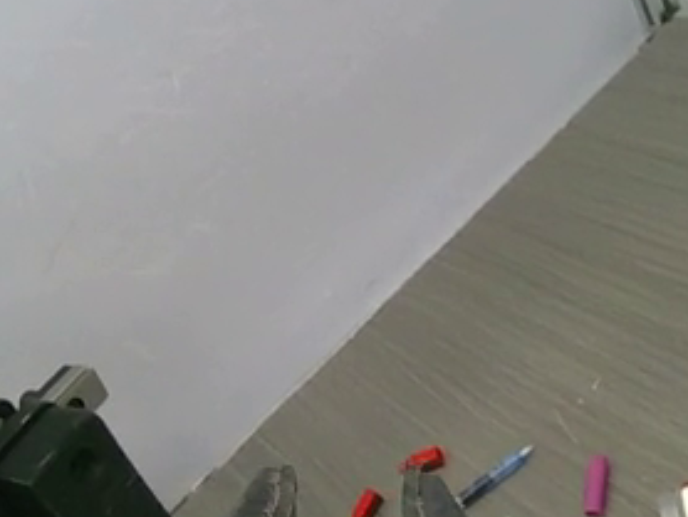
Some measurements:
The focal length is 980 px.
Operator: Along the viewing direction, how far away is the point at (587,342)? [inches] Leave out the unit.
Robot: 28.3
Operator: How far is the point at (209,129) from where the picture was taken? [inches] Leave out the unit.
Robot: 32.1
Operator: So how far away from us is the point at (501,288) in this picture? [inches] Leave out the unit.
Robot: 32.0
Operator: is the point at (124,55) behind the point at (459,243) depth-wise
Robot: no
Operator: Please give distance of the point at (587,342) from the point at (459,243). [inches] Leave out the unit.
Robot: 7.8
Operator: Does the point at (199,90) fall at a range of less than 70 in from the camera?
Robot: yes
Operator: Find the depth of the point at (3,112). [inches] Leave out the unit.
Robot: 28.8
Operator: Straight-line distance, the point at (3,112) to the point at (501,288)? [inches] Leave out the unit.
Robot: 16.2
